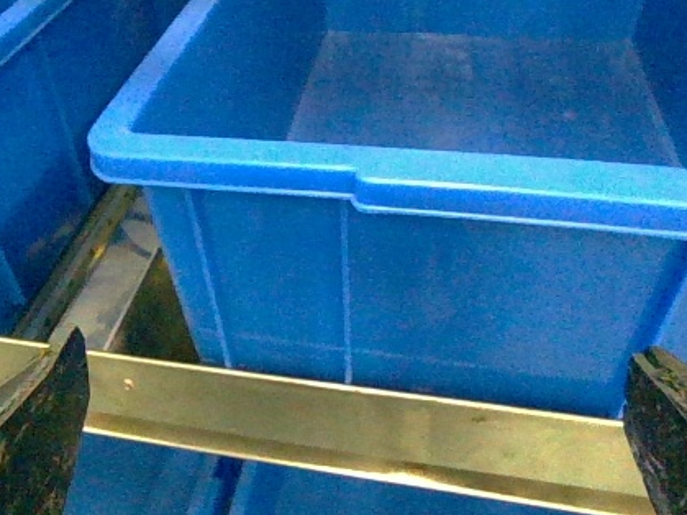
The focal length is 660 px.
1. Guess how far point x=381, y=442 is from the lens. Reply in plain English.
Point x=381, y=442 has a depth from the camera of 35.6 centimeters.
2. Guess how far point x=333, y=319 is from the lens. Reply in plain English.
Point x=333, y=319 has a depth from the camera of 33.3 centimeters.
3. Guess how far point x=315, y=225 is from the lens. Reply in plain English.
Point x=315, y=225 has a depth from the camera of 28.2 centimeters.
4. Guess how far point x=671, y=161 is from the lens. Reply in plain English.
Point x=671, y=161 has a depth from the camera of 53.3 centimeters.
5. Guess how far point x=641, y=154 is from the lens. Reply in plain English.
Point x=641, y=154 has a depth from the camera of 54.5 centimeters.
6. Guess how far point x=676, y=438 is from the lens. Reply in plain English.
Point x=676, y=438 has a depth from the camera of 9.1 centimeters.
